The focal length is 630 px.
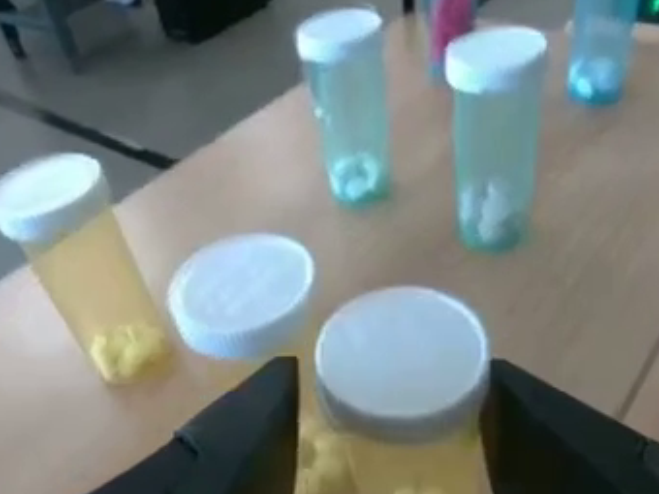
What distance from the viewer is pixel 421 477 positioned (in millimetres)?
96

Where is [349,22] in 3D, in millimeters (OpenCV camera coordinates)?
(7, -70, 200)

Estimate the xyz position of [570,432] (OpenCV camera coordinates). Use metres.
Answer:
(0.030, 0.023, 0.075)

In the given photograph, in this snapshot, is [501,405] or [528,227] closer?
[501,405]

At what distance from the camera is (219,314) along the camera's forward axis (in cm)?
10.7

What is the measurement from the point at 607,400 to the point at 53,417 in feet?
0.479

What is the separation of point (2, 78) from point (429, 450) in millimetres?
3723

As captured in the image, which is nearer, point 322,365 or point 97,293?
point 322,365

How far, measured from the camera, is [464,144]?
0.182 meters

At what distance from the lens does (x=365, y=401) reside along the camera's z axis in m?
0.087

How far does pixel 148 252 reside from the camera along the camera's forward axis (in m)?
0.225

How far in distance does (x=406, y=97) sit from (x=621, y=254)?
13.3 centimetres

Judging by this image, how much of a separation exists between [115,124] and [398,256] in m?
2.696

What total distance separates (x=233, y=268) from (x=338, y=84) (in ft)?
0.339

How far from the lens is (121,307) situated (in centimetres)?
16.7

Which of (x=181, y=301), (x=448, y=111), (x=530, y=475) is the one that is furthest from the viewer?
(x=448, y=111)

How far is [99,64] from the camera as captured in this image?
323.3 centimetres

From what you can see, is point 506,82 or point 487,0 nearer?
point 506,82

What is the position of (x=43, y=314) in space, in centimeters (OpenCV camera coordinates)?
(-9.4, 2.2, 20.7)

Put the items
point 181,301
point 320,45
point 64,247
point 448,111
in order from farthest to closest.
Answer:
point 448,111 → point 320,45 → point 64,247 → point 181,301

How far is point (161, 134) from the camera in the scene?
254.8 centimetres

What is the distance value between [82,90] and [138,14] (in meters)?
0.941

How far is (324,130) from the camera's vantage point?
21.7 centimetres
